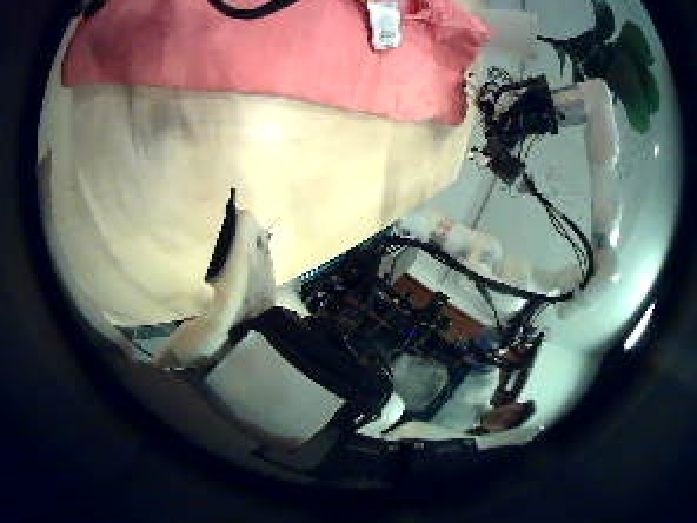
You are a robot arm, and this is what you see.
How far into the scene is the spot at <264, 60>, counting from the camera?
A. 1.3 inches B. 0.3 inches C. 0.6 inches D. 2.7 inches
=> D
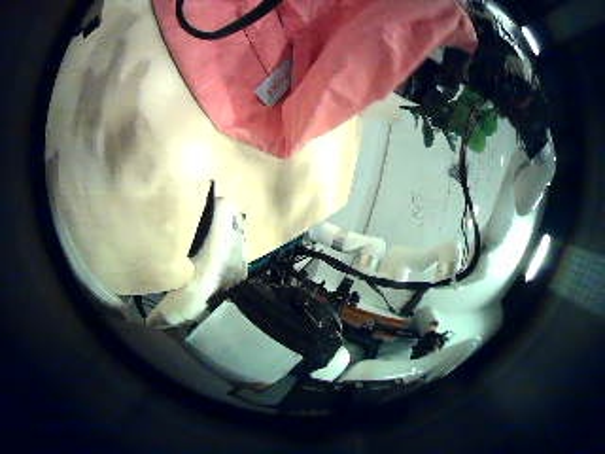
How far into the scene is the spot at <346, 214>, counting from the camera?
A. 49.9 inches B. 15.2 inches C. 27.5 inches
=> A
